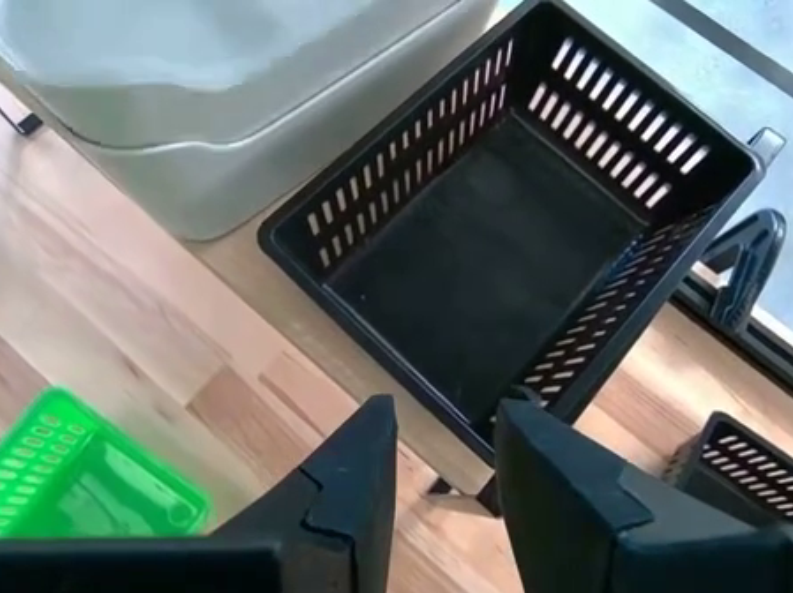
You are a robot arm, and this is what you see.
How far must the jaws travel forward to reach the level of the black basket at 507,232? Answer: 14.9 centimeters
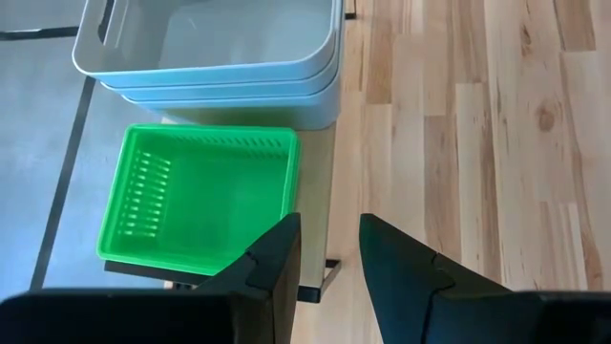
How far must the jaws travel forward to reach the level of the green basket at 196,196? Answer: 18.5 centimeters
